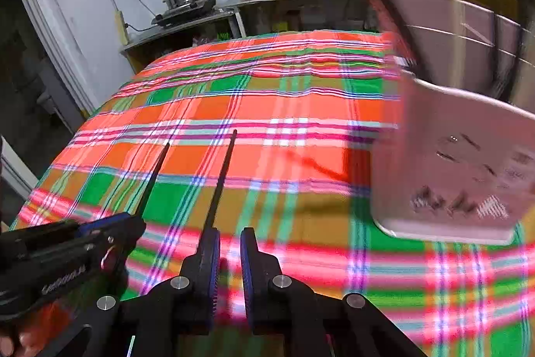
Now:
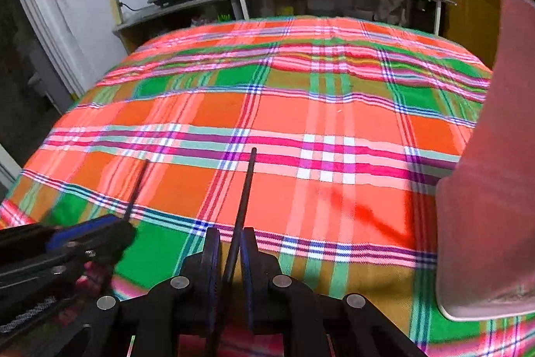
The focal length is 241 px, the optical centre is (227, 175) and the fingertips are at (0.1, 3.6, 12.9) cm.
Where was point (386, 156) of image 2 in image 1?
[332, 127]
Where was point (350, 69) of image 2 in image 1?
[313, 71]
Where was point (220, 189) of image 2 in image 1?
[210, 157]
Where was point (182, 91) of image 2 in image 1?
[185, 97]
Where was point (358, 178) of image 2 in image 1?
[307, 142]
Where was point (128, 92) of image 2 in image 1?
[142, 101]
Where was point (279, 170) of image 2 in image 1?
[251, 141]
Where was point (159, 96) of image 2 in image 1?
[167, 102]
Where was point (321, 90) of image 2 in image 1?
[287, 89]
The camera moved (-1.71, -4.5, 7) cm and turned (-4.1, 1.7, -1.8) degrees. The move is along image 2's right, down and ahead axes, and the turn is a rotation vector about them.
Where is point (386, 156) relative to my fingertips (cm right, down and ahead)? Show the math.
Same point in image 1: (332, 127)
Lens distortion: too large to triangulate
Depth: about 14.3 cm
Right of the camera: about 11.3 cm
Down from the camera: about -1.4 cm
Offset = (right, down, depth) - fingertips = (11.3, -1.4, 14.3) - (0.1, 3.6, 12.9) = (11.2, -5.0, 1.4) cm
Would the fingertips close on that exact spot? no
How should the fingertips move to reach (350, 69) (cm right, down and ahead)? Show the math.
Same point in image 1: (313, 71)
Lens distortion: too large to triangulate
Depth: about 21.0 cm
Right of the camera: about 12.9 cm
Down from the camera: about -11.2 cm
Offset = (right, down, depth) - fingertips = (12.9, -11.2, 21.0) - (0.1, 3.6, 12.9) = (12.8, -14.8, 8.1) cm
Would the fingertips close on that exact spot? no
